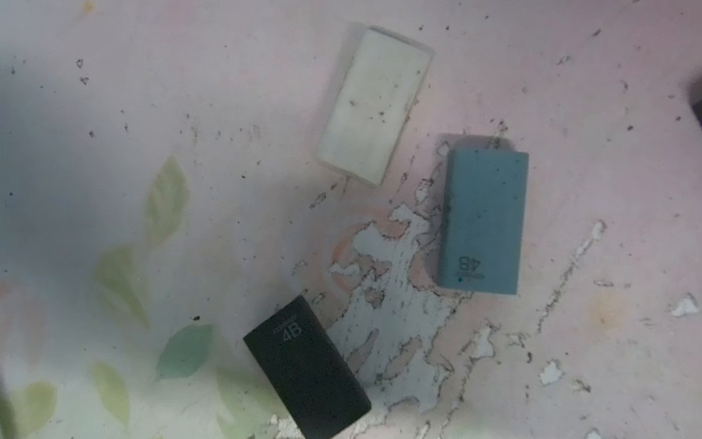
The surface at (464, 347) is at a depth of one hundred forty-one millimetres.
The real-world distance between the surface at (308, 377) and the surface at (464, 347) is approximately fifty-five millimetres.
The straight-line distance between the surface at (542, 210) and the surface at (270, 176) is ninety-six millimetres.
